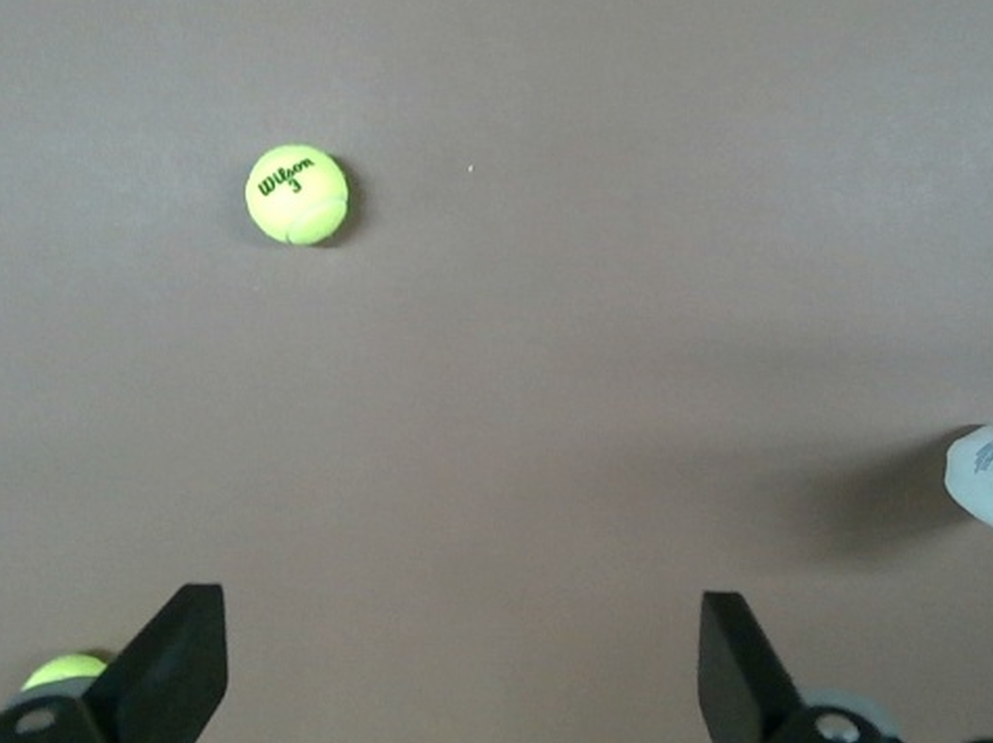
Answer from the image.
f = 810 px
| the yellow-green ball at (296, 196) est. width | 67 mm |
